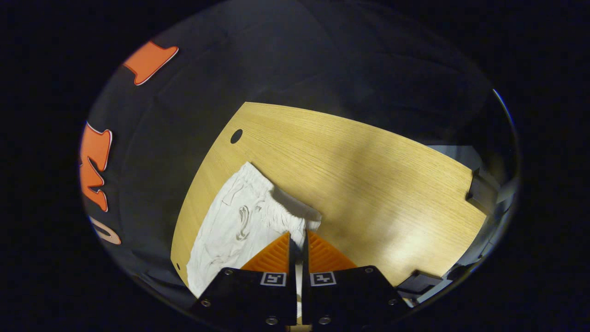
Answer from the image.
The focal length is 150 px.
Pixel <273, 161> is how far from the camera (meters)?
0.271
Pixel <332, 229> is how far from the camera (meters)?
0.183
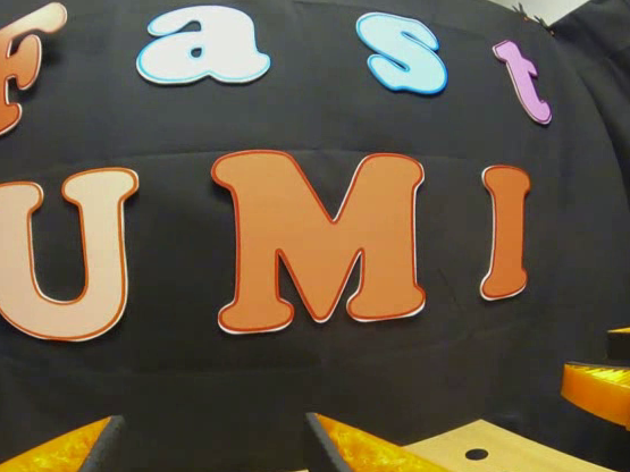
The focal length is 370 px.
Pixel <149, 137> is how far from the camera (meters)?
0.496
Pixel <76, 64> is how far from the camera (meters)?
0.465
